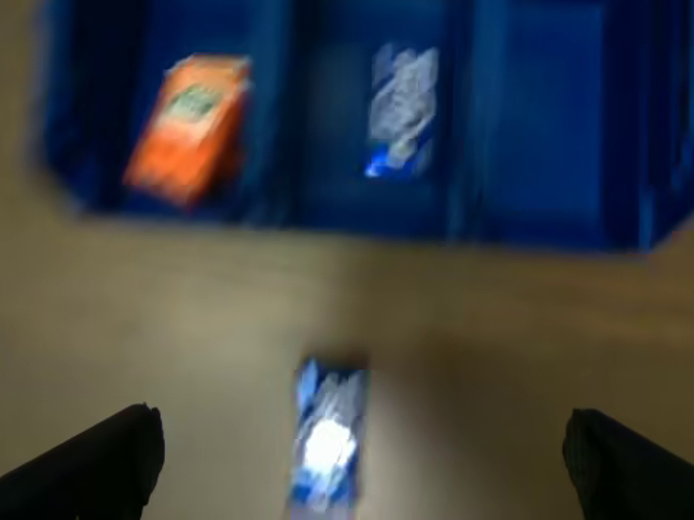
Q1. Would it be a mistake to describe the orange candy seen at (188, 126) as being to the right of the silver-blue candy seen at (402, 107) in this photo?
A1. yes

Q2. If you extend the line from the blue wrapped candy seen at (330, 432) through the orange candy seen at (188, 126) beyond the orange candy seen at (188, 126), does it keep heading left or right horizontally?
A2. left

